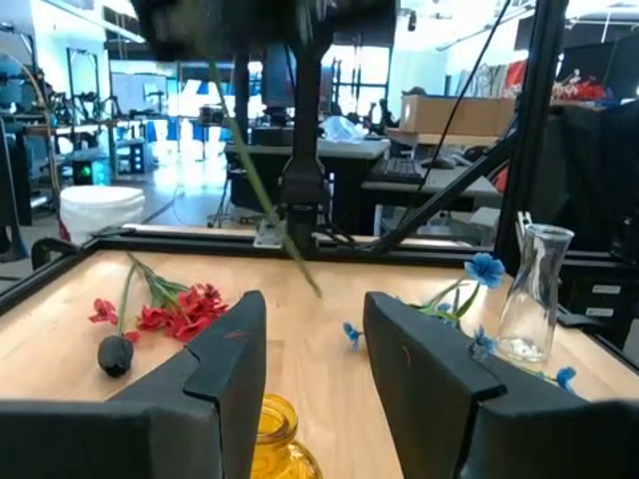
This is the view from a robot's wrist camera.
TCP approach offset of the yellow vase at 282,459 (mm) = 55
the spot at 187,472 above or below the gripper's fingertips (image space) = below
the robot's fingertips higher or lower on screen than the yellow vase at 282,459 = higher
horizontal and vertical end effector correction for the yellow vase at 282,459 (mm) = left 7, down 105
